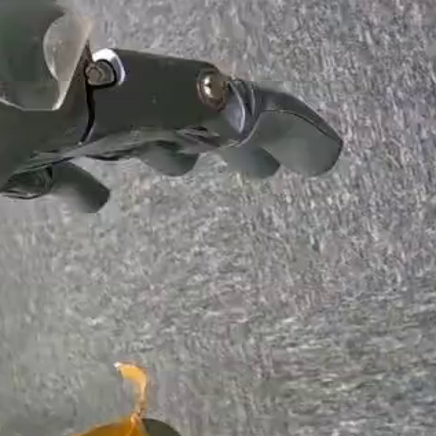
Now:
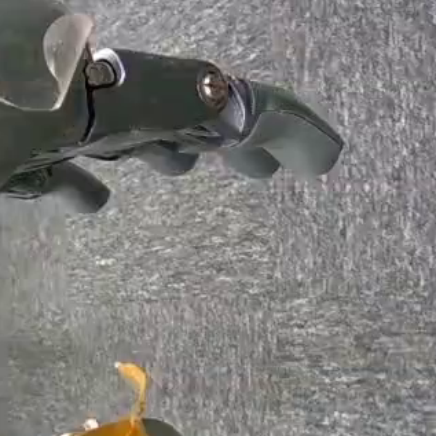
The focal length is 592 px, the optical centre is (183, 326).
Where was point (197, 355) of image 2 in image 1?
[199, 394]
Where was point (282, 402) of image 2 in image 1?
[289, 423]
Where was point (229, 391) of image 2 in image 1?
[236, 422]
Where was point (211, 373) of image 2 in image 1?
[216, 408]
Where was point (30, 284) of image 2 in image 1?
[28, 357]
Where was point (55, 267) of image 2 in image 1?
[49, 336]
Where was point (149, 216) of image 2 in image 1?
[131, 269]
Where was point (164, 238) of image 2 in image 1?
[149, 287]
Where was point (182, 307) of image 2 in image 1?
[177, 349]
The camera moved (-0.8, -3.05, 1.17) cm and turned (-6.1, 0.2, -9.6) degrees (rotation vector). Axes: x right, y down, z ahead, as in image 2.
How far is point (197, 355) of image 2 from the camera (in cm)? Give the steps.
In image 1: (199, 394)
Lens distortion: small
With the camera's turn undone = (199, 394) rotated by (6.1, -0.2, 9.6) degrees = (191, 332)
Parallax in y = 332 - 355 = -23 px
Pixels from centre = 332 - 326 = 6 px
Depth = (focal length * move down - pixels from centre * move ahead) / parallax = (592 * (-3.05) - 6 * 1.17) / (-23) = (-1805.6 - 7.02) / (-23) = -1812.62 / (-23) = 78.8 cm
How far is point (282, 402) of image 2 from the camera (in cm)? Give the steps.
In image 1: (289, 423)
Lens distortion: small
With the camera's turn undone = (289, 423) rotated by (6.1, -0.2, 9.6) degrees = (273, 375)
Parallax in y = 375 - 402 = -27 px
Pixels from centre = 375 - 326 = 49 px
Depth = (focal length * move down - pixels from centre * move ahead) / parallax = (592 * (-3.05) - 49 * 1.17) / (-27) = (-1805.6 - 57.33) / (-27) = -1862.93 / (-27) = 69.0 cm
